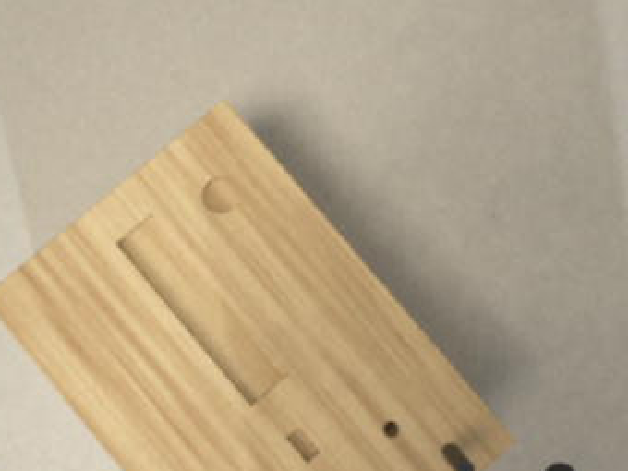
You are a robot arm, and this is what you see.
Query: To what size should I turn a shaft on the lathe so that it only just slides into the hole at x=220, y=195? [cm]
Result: Around 1.4 cm
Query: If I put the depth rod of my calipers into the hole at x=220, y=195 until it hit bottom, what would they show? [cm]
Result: Around 0.4 cm
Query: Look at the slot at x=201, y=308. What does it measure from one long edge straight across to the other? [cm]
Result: Around 1.8 cm
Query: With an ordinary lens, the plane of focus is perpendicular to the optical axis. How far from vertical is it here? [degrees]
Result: Around 87°
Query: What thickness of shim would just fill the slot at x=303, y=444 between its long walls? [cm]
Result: Around 0.6 cm
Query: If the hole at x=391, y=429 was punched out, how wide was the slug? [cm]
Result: Around 0.6 cm
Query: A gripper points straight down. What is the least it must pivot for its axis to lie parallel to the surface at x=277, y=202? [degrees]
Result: Around 90°
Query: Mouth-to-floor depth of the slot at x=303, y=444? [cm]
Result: Around 0.5 cm
